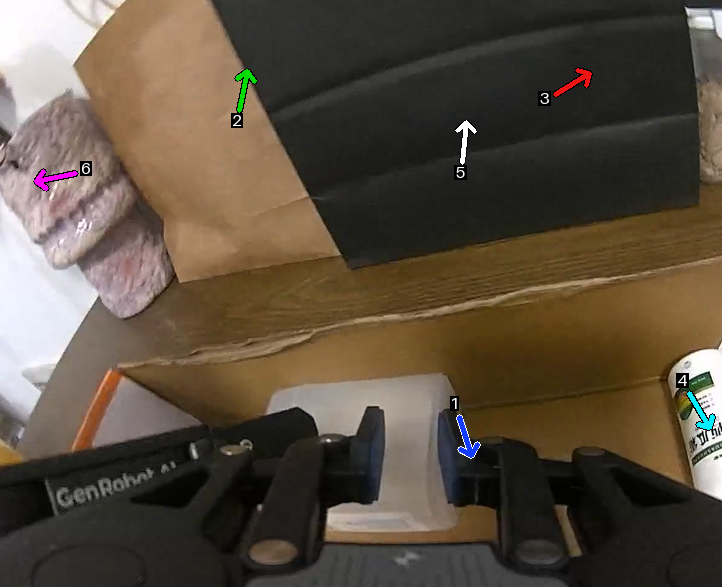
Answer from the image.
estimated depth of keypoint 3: 0.200 m
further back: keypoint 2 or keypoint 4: keypoint 2
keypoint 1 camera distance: 0.100 m
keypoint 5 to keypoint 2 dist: 0.136 m
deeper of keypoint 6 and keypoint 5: keypoint 6
